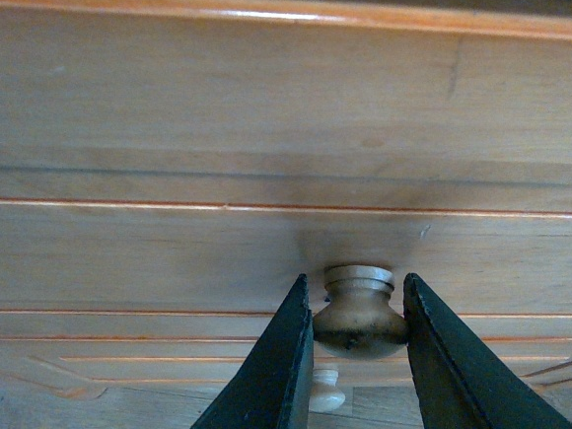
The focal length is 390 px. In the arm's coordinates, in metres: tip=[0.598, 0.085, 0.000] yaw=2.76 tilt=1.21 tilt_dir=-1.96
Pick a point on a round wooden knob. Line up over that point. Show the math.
Round wooden knob: pixel (360, 320)
Going straight down, the gripper lands at: (347, 285)
Error right in the image ≈ 0.002 m
Error up in the image ≈ -0.012 m
Image right, in the arm's axes = (cos(yaw), sin(yaw)) = (cos(2.76), sin(2.76)) = (-0.928, 0.372)
Image up, in the arm's axes = (-sin(yaw), cos(yaw)) = (-0.372, -0.928)
Move = error right * image right + error up * image up = 0.002 * (-0.928, 0.372) + (-0.012) * (-0.372, -0.928) = (0.003, 0.012) m
Target = tip + move = (0.598, 0.085) + (0.003, 0.012) = (0.601, 0.097) m
Distance to move = sqrt(0.003^2 + 0.012^2) = 0.012 m
Lined up already (within 0.02 m)? 0.012 < 0.02, so yes
